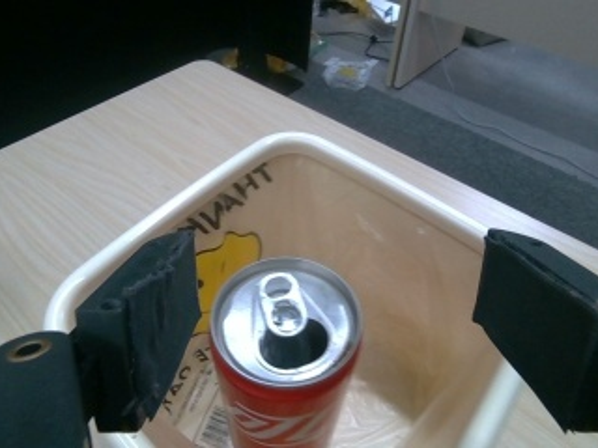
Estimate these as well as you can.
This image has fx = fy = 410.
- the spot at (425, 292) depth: 22 cm
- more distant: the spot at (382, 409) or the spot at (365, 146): the spot at (365, 146)
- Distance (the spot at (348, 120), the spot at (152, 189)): 132 cm
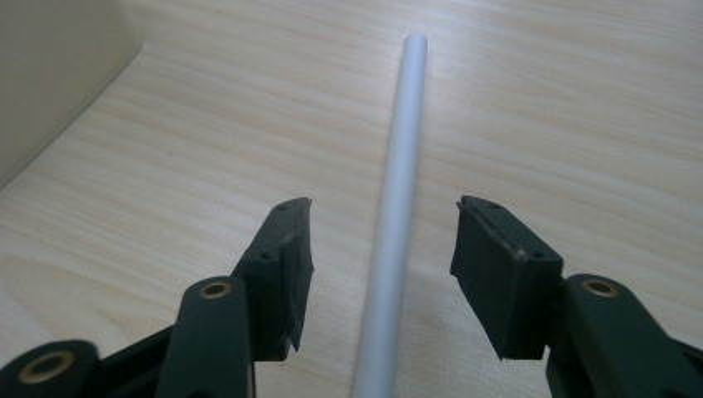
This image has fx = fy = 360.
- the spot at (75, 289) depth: 13 cm
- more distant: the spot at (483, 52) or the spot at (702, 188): the spot at (483, 52)
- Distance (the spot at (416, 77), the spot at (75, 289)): 17 cm
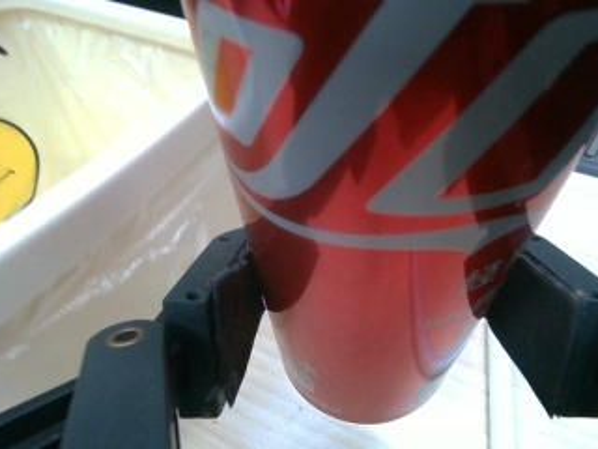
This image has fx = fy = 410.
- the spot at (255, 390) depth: 22 cm
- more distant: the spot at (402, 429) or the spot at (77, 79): the spot at (77, 79)
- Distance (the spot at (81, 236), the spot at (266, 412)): 14 cm
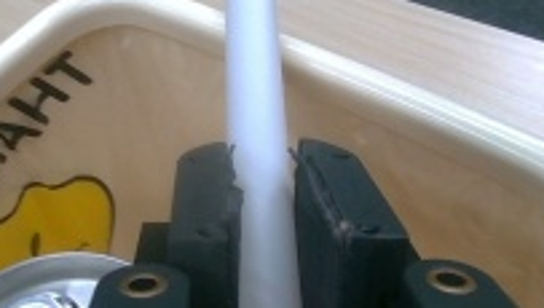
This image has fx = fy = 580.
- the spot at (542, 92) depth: 33 cm
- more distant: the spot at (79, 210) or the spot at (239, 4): the spot at (79, 210)
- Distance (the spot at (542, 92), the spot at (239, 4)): 25 cm
